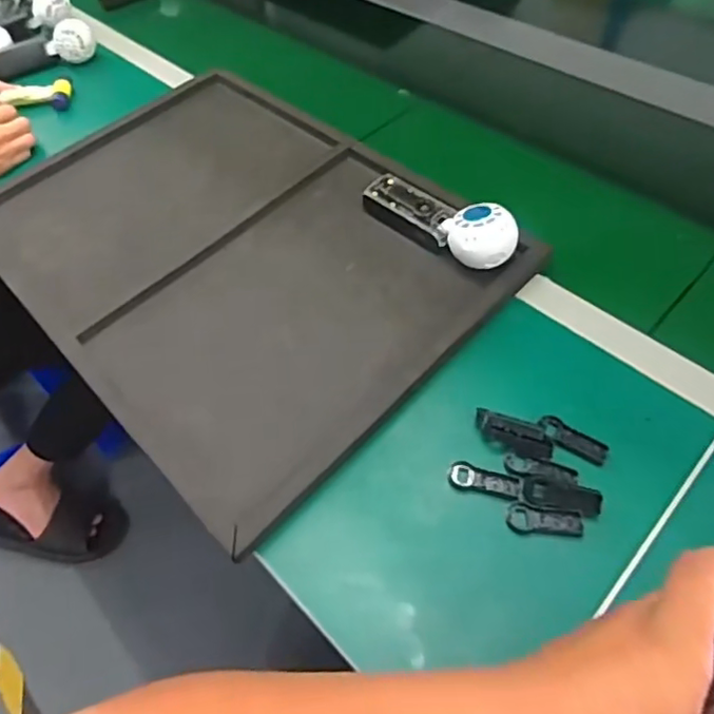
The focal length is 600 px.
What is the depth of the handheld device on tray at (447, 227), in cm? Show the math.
Edge pixels: (363, 201), (519, 244)
Physical span ≈ 16.6 cm
Span in pixels = √((519 − 363)² + (244 − 201)²) = 162 px
Distance = focal length × physical span ÷ span in pixels = 600 × 16.6 ÷ 162 = 61.5 cm
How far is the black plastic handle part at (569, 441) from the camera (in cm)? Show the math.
Edge pixels: (538, 421), (606, 460)
Physical span ≈ 6.5 cm
Span in pixels = √((606 − 538)² + (460 − 421)²) = 78 px
Distance = focal length × physical span ÷ span in pixels = 600 × 6.5 ÷ 78 = 50.0 cm
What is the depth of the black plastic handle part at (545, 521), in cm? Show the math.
Edge pixels: (505, 517), (583, 531)
Physical span ≈ 6.1 cm
Span in pixels = √((583 − 505)² + (531 − 517)²) = 79 px
Distance = focal length × physical span ÷ span in pixels = 600 × 6.1 ÷ 79 = 46.3 cm
